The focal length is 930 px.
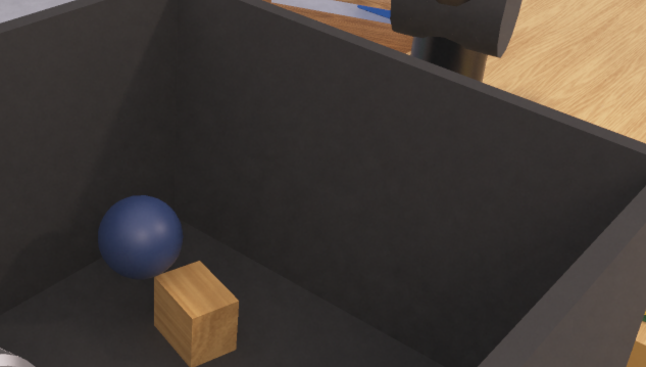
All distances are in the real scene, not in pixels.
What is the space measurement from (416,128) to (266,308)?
197 millimetres

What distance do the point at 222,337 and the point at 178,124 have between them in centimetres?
19.2

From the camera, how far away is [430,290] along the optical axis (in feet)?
2.177

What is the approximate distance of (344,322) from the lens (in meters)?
0.714

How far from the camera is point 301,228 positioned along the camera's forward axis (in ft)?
2.358

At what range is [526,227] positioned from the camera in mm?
594

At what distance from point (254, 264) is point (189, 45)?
0.606 ft

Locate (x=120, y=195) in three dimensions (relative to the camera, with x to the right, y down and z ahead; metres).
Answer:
(-0.161, 0.010, 0.741)

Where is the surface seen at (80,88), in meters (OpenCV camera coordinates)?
(-0.172, -0.067, 0.658)

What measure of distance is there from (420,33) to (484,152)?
238 mm

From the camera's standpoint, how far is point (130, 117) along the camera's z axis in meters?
0.713

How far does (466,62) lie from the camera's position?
80.6 centimetres

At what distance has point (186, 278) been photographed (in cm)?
66.8

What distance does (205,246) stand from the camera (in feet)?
2.550

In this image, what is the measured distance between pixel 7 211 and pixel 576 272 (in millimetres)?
402

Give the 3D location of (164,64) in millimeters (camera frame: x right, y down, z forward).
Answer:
(-123, -92, 722)

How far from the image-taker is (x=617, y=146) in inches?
21.07
